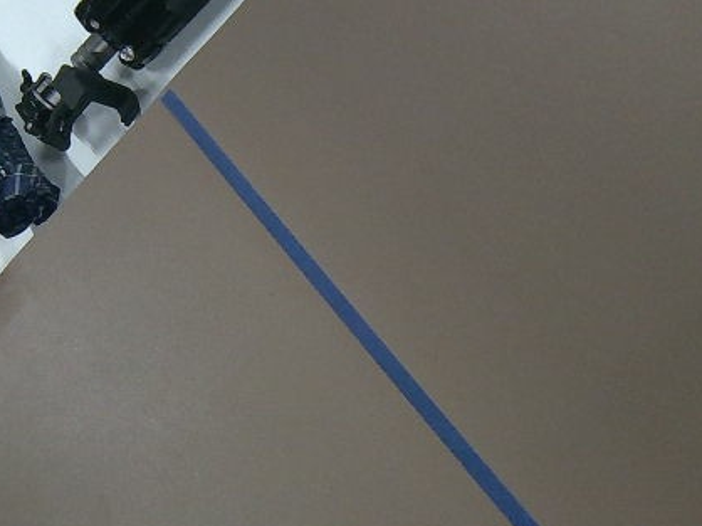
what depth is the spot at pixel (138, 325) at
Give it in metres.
0.489
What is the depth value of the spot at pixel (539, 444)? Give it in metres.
0.387
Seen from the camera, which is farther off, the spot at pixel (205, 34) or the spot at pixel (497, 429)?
spot at pixel (205, 34)
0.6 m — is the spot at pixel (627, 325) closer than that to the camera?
yes
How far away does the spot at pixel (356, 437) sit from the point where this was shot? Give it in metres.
0.423
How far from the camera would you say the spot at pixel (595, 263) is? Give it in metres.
0.393
